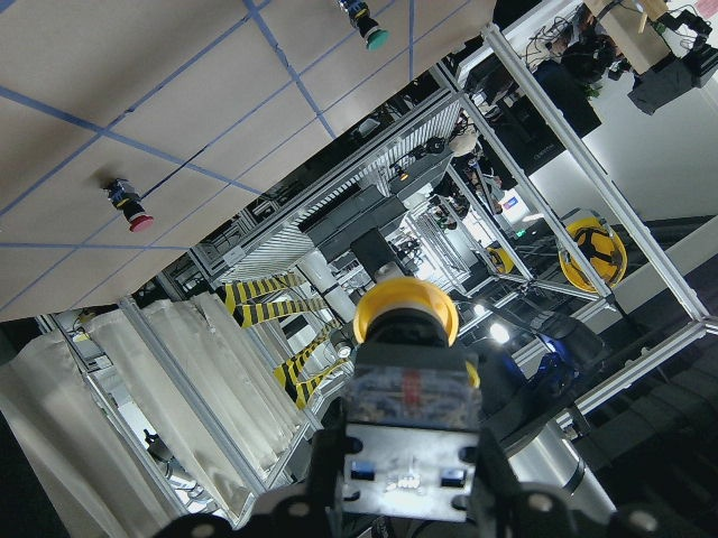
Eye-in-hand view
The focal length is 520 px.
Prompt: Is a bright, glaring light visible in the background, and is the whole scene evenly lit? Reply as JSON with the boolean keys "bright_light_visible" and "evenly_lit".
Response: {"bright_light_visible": true, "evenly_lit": false}

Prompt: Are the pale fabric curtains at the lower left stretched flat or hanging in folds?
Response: The pale curtains are hanging in folds.

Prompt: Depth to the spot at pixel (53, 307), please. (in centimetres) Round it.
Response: 112

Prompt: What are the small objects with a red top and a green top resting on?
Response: They are resting on a pale surface marked with a grid of blue lines.

